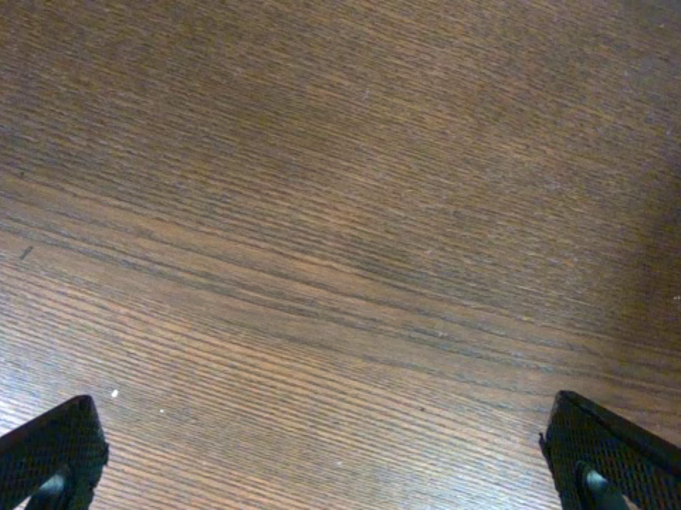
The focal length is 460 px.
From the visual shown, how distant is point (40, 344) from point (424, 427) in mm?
142

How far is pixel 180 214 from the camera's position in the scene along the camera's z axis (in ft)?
0.535

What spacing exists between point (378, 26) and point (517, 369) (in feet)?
0.446

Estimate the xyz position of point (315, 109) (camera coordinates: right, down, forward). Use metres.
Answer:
(-0.009, -0.052, 0.166)

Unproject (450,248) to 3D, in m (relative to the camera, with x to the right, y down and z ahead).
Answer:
(0.040, -0.002, 0.170)

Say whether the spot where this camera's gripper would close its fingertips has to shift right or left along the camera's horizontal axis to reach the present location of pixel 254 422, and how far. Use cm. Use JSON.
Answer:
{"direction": "left", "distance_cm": 2.8}

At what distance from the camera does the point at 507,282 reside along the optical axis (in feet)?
0.562

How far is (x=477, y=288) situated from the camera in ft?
0.559

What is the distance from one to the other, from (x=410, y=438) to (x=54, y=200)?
15.4 cm

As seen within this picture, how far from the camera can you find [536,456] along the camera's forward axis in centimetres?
17.2

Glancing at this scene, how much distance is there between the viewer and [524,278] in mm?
172

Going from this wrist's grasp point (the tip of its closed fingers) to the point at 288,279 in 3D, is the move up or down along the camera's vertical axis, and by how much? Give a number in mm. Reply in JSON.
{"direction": "up", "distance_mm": 25}

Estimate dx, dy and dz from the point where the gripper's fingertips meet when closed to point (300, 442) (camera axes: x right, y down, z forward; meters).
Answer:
(-0.011, 0.034, 0.072)

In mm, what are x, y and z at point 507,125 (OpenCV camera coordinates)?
(61, -48, 171)

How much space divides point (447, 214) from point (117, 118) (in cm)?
12.4

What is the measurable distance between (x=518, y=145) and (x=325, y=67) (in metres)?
0.076

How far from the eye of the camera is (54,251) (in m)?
0.160

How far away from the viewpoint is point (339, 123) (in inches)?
6.56

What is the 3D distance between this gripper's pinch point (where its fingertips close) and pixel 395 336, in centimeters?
7.7

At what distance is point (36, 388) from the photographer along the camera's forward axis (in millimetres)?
160

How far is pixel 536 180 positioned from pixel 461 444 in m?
0.101

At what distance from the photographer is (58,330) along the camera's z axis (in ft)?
0.526
